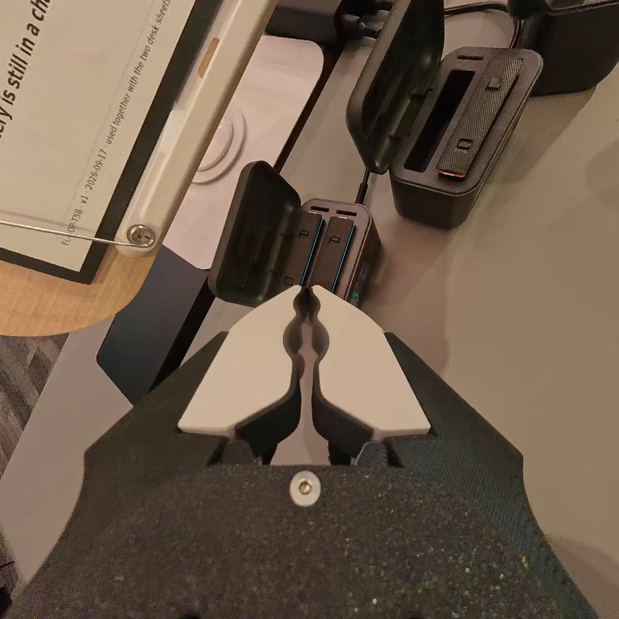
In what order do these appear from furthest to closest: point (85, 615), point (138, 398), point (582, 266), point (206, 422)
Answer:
point (138, 398), point (582, 266), point (206, 422), point (85, 615)

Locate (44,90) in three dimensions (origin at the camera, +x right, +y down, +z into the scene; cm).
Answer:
(-10.7, -8.9, 10.5)

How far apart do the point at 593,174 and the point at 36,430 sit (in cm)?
58.8

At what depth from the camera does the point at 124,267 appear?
0.477 ft

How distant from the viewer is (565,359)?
14.5 centimetres

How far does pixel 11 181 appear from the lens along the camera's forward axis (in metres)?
0.11

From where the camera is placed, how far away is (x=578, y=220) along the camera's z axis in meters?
0.15

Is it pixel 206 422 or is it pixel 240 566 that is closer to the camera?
pixel 240 566

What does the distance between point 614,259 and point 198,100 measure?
22.9 centimetres

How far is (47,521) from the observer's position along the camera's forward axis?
0.30 metres

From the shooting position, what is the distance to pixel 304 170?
0.731ft

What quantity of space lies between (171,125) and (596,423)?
0.26 meters

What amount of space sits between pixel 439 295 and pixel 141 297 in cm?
29.0

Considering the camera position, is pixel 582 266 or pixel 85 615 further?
pixel 582 266

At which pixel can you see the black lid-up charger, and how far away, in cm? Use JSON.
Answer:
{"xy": [329, 254], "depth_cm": 14.6}

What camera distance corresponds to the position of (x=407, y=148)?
0.14 meters

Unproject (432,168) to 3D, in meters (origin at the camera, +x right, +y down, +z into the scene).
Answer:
(0.064, -0.073, 0.135)

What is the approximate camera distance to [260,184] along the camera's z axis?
0.14m
